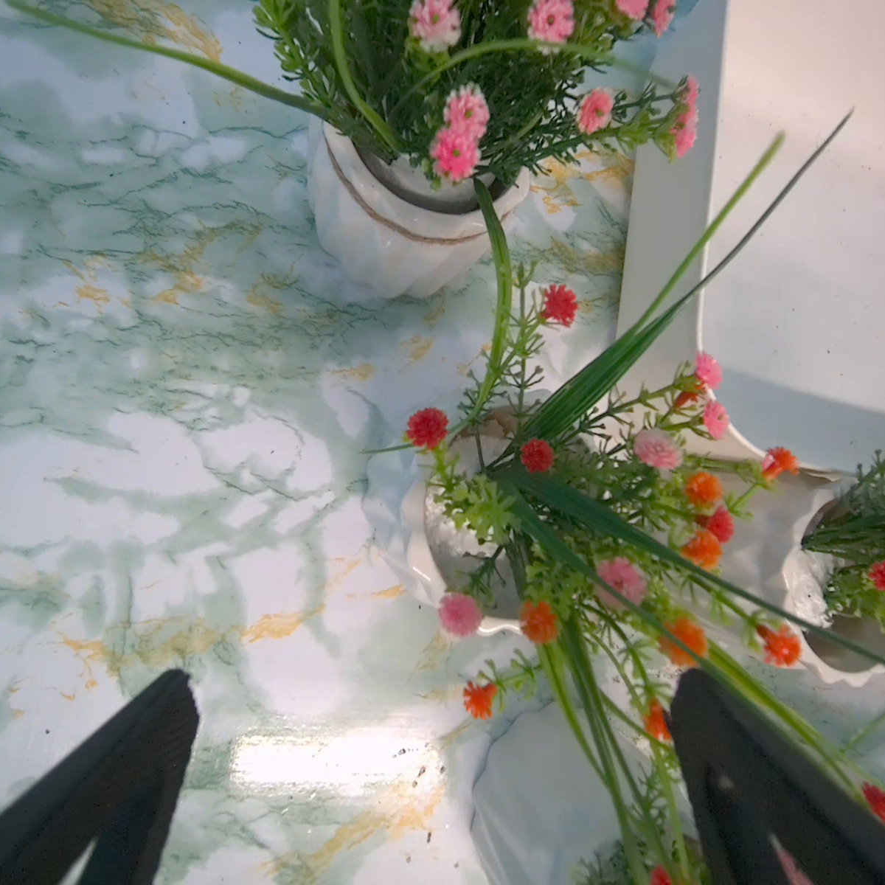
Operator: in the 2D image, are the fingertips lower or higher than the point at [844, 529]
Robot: lower
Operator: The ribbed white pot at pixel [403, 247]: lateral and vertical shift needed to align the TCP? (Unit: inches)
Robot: 0.3 inches to the left, 2.2 inches up
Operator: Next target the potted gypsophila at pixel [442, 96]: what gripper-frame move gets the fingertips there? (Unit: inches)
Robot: 0.2 inches to the right, 3.9 inches up, 3.0 inches forward
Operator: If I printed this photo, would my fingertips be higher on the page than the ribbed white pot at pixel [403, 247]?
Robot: no
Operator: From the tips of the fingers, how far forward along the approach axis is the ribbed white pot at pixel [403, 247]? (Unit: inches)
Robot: 5.5 inches
